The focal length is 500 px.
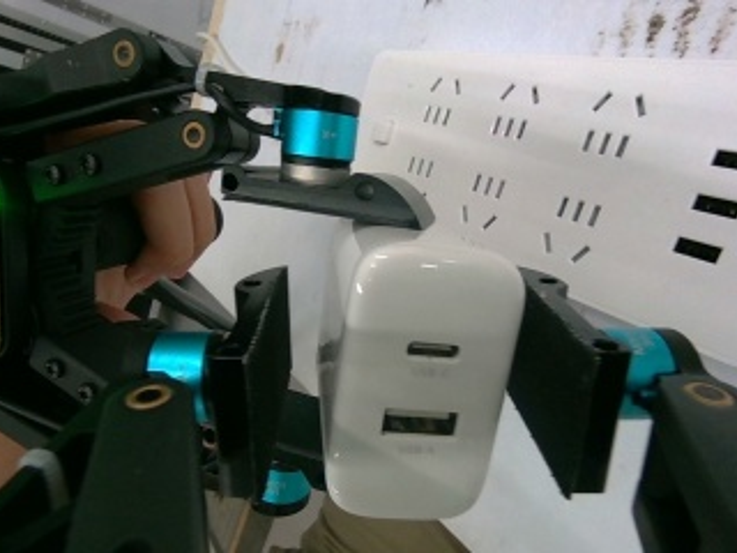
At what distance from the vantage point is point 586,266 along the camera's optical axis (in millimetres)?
183

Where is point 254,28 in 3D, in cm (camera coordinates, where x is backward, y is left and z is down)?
(-45.2, 10.5, -22.7)

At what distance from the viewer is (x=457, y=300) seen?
63mm

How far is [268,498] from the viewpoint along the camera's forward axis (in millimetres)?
100

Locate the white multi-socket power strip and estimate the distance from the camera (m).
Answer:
(593,148), 0.184 m

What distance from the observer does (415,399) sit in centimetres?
6.7

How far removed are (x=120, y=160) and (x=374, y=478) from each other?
2.72 inches

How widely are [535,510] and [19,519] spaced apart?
20.5 cm

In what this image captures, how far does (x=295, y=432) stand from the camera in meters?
0.098

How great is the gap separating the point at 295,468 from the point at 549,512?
15.8 cm

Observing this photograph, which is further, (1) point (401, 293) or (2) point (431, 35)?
(2) point (431, 35)

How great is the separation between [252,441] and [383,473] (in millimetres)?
28

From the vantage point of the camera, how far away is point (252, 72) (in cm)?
44.6

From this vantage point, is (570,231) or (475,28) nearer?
(570,231)

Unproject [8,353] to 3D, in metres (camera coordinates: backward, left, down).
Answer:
(-0.097, 0.073, 0.016)

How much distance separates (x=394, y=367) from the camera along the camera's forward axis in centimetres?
6.5

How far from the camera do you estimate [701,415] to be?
0.249ft

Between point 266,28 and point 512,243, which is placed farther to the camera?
point 266,28
